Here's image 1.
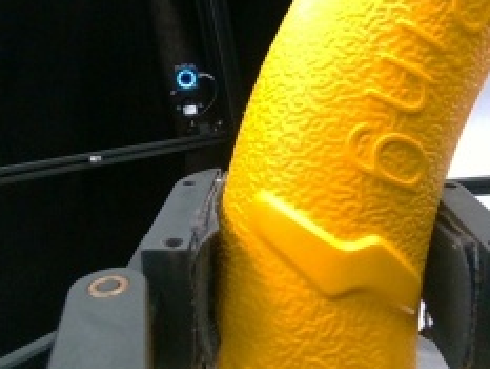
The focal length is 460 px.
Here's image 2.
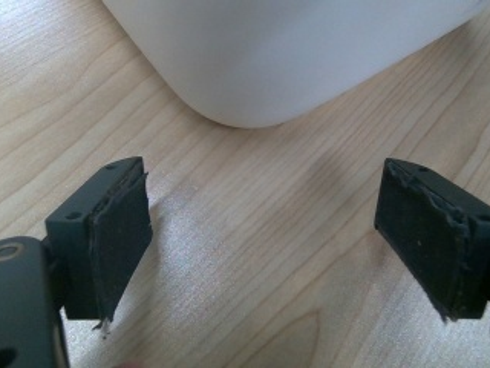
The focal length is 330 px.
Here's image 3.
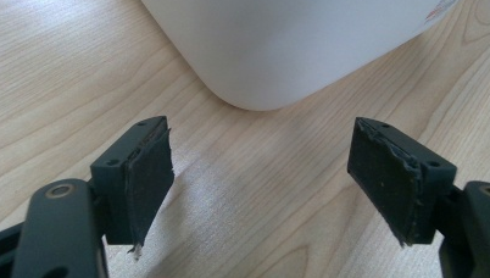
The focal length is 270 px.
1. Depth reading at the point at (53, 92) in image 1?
1182 mm.
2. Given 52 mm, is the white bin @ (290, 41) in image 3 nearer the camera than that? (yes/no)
No.
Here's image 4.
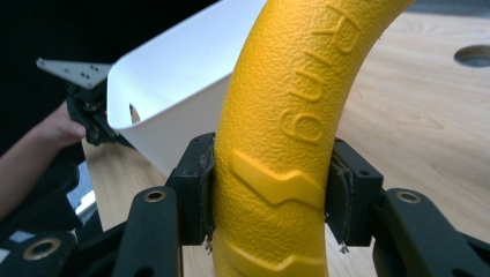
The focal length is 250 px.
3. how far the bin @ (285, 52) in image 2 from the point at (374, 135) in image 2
Around 61 mm, point to point.
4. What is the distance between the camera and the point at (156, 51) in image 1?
It's about 1410 mm away.
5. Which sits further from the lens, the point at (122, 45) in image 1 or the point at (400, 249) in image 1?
The point at (122, 45) in image 1, by depth.
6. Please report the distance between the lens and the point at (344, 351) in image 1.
Roughly 72 mm.
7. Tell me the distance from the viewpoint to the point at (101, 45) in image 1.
I'd say 1287 mm.
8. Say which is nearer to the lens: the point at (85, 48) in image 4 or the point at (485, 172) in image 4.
The point at (485, 172) in image 4, it seems.
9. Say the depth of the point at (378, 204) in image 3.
Somewhere near 89 mm.
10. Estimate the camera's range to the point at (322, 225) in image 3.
The depth is 119 mm.
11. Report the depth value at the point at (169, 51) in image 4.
I'd say 364 mm.
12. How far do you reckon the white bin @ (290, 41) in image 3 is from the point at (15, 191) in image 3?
128 mm
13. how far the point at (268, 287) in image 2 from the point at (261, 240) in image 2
Estimated: 16 mm.
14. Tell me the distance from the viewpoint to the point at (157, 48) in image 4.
Roughly 359 mm.
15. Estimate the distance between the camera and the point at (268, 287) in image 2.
That's 108 mm.
